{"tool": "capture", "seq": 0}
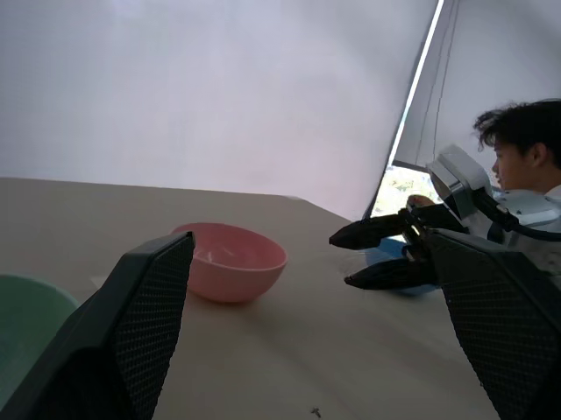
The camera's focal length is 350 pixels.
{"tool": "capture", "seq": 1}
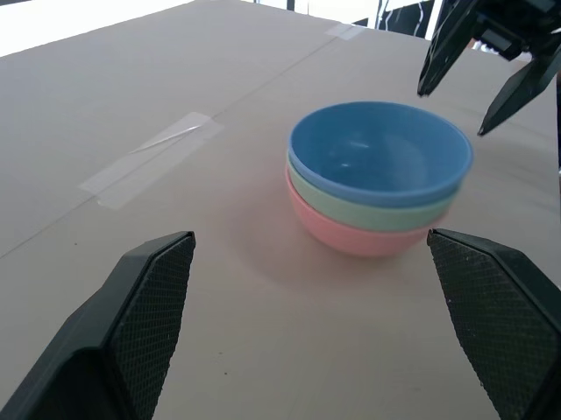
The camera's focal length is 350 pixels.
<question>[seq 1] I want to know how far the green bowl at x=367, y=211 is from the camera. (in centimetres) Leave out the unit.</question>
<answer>21.4</answer>
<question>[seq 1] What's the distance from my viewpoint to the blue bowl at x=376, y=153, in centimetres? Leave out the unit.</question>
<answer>30.4</answer>
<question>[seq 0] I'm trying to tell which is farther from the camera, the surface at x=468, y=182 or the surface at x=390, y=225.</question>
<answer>surface at x=390, y=225</answer>
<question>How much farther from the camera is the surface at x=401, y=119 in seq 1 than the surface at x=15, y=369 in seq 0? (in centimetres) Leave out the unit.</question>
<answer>6.5</answer>
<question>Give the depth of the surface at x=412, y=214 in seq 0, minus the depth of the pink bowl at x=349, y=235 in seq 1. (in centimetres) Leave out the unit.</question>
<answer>11.6</answer>
